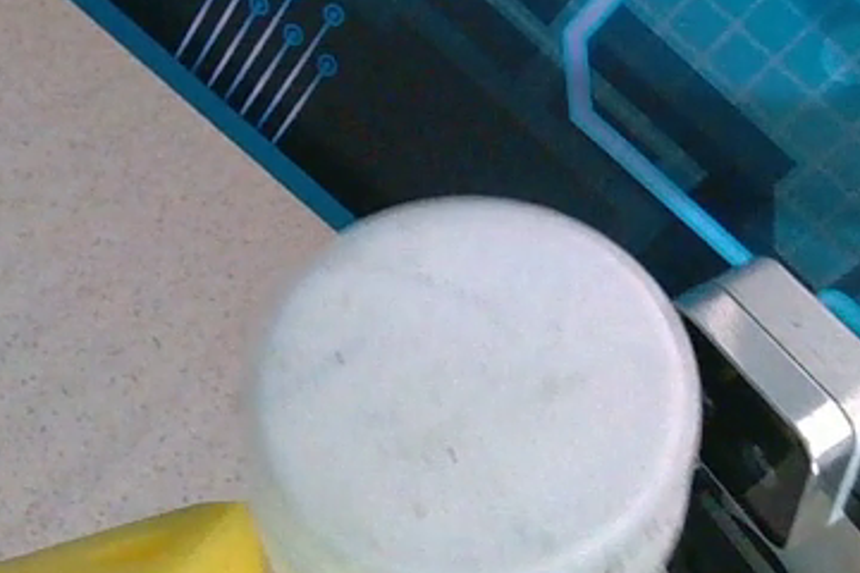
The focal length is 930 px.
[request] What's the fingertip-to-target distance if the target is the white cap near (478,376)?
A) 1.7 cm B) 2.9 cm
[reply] B)
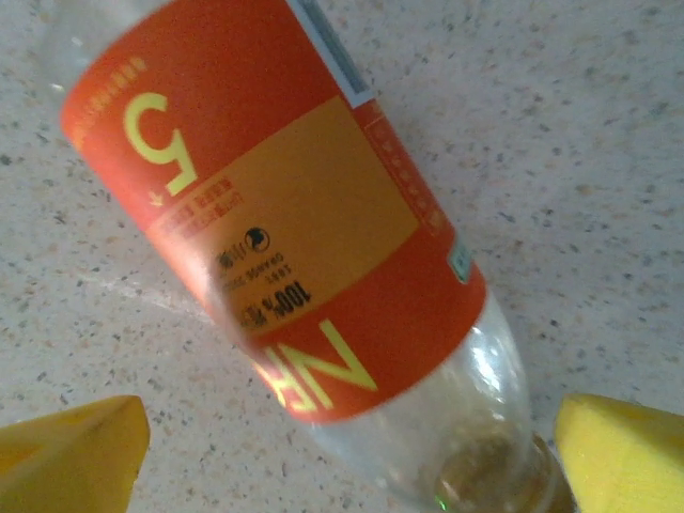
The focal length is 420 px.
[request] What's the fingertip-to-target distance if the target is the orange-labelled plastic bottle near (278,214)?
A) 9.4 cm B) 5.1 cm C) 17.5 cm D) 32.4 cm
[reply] B)
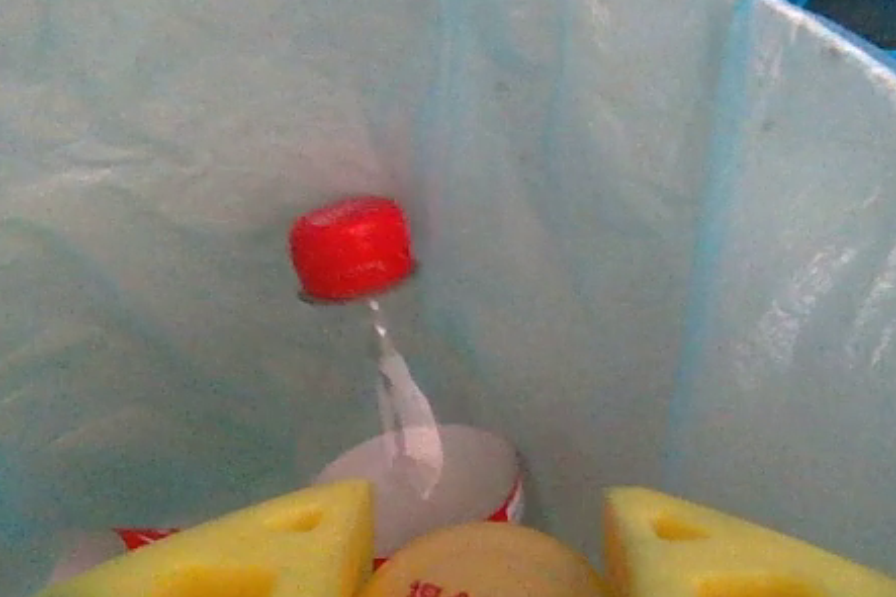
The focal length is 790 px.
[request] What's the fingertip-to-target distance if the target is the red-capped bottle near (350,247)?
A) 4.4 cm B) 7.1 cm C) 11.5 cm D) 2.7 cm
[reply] C)
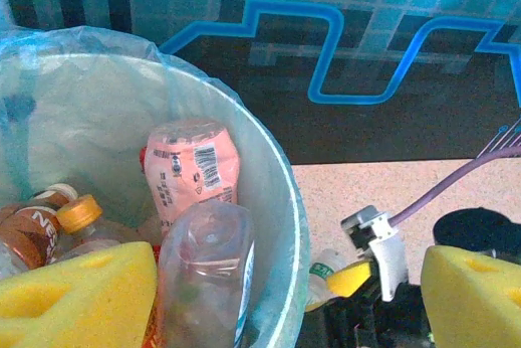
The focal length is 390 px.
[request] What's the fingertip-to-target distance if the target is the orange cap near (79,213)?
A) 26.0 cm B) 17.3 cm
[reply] A)
